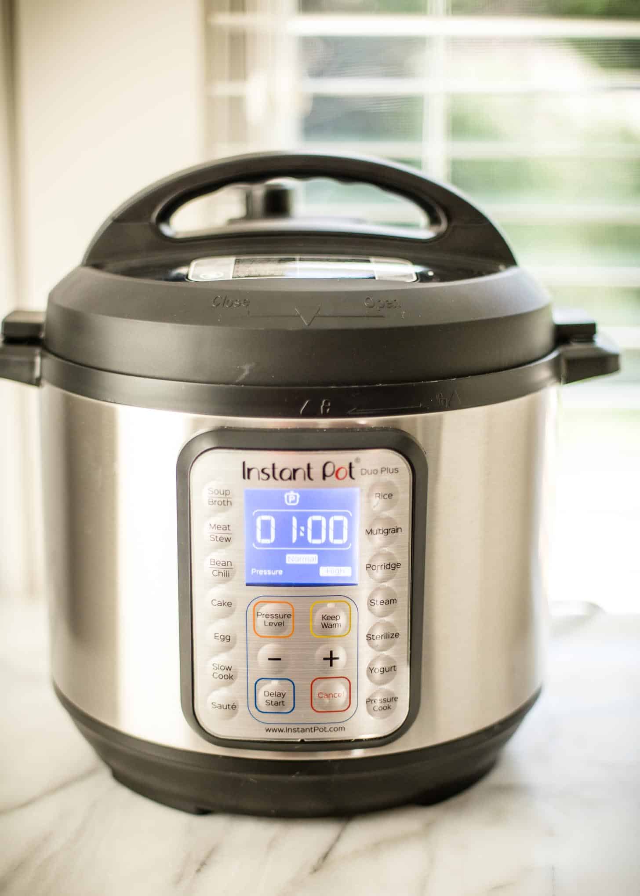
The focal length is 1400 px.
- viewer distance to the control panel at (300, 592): 0.682 m
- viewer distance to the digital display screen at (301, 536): 0.676 m
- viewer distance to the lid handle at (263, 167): 0.779 m
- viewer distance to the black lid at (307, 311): 0.664 m
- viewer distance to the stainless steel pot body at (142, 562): 0.703 m
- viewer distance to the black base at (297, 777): 0.709 m
